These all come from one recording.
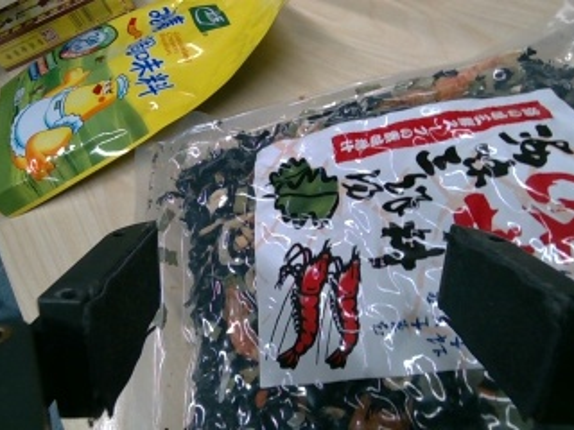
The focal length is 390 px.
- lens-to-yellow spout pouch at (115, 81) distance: 214 mm
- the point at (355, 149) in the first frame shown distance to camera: 157 mm
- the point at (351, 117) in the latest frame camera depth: 168 mm
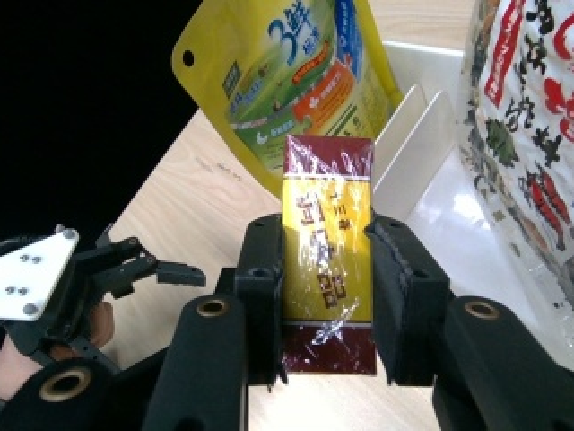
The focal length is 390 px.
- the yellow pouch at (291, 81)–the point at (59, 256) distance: 181 mm
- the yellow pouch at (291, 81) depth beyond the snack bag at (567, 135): 73 mm
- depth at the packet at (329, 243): 99 mm
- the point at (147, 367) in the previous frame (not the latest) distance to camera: 147 mm
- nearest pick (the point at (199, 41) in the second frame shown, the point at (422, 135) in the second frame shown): the point at (199, 41) in the second frame shown
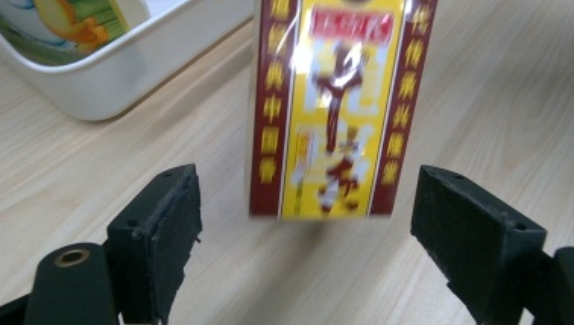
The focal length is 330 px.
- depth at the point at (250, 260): 162 mm
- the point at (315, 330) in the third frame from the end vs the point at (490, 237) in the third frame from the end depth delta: 37 mm
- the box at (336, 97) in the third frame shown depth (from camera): 120 mm
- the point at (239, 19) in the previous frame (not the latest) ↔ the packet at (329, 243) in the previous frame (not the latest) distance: 146 mm
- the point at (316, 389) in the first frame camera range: 117 mm
